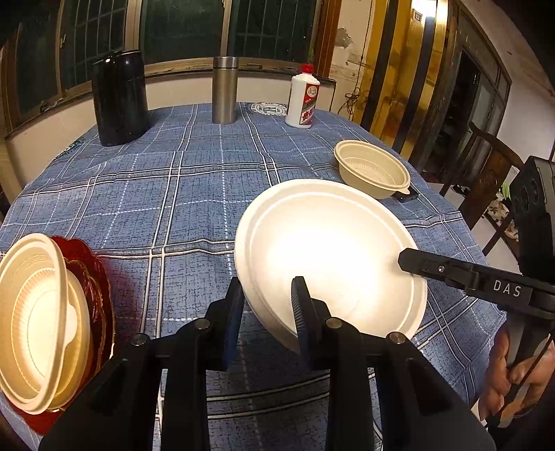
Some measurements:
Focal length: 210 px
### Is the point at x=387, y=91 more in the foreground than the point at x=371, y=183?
No

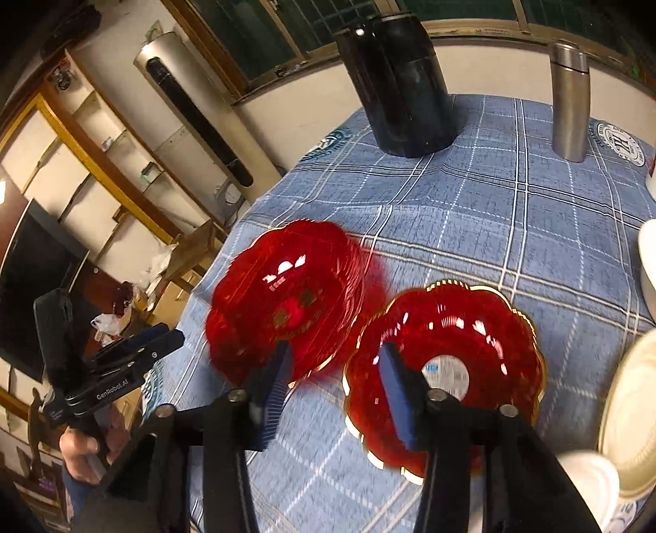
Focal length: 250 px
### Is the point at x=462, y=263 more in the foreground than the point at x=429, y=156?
Yes

